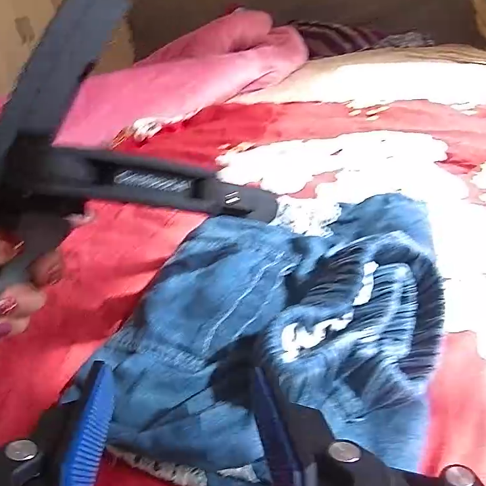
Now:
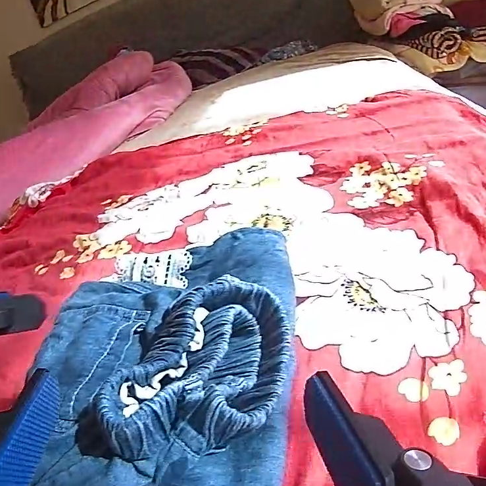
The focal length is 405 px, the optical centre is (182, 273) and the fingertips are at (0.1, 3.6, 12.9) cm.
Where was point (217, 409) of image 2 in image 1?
[385, 371]
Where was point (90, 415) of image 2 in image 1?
[232, 356]
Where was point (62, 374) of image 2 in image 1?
[193, 306]
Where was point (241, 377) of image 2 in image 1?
[397, 344]
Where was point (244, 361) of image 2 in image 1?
[400, 327]
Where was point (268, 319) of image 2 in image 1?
[428, 288]
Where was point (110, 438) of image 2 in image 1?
[268, 384]
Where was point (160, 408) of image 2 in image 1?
[332, 359]
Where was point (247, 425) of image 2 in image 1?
[407, 395]
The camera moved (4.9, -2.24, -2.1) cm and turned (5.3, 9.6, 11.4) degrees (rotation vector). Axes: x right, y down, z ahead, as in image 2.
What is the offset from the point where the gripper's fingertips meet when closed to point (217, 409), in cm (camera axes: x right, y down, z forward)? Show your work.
Match in image 1: (385, 371)
Lens distortion: too large to triangulate
Depth ≈ 18.1 cm
Right of the camera ≈ 1.7 cm
Down from the camera ≈ 6.3 cm
Offset = (right, down, depth) - fingertips = (1.7, 6.3, 18.1) - (0.1, 3.6, 12.9) = (1.6, 2.7, 5.2) cm
Between the fingers? no
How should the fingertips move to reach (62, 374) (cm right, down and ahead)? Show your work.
Match in image 1: (193, 306)
Lens distortion: too large to triangulate
Depth ≈ 23.4 cm
Right of the camera ≈ -7.3 cm
Down from the camera ≈ 6.2 cm
Offset = (right, down, depth) - fingertips = (-7.3, 6.2, 23.4) - (0.1, 3.6, 12.9) = (-7.4, 2.6, 10.5) cm
Between the fingers? no
